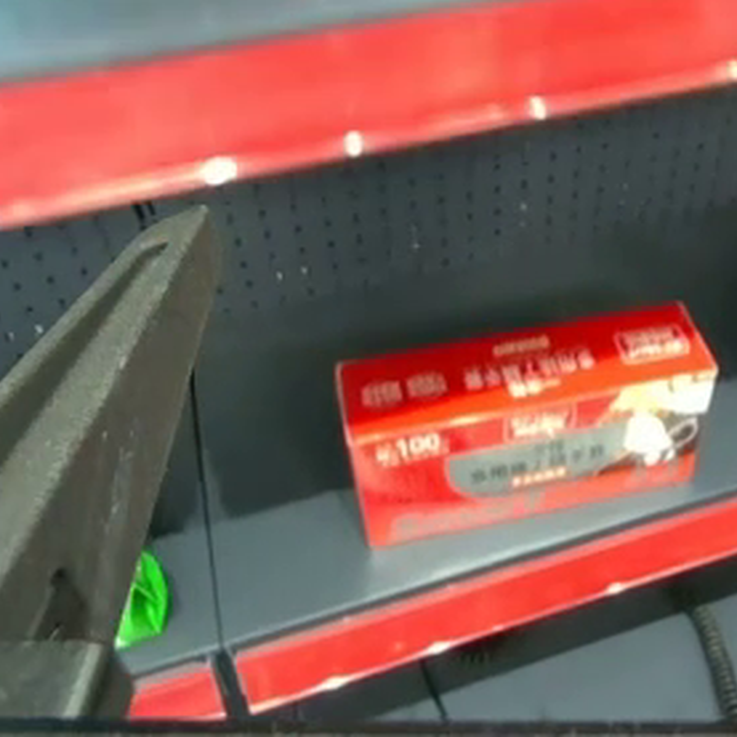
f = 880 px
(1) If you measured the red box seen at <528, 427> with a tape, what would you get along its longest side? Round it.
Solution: 24 centimetres
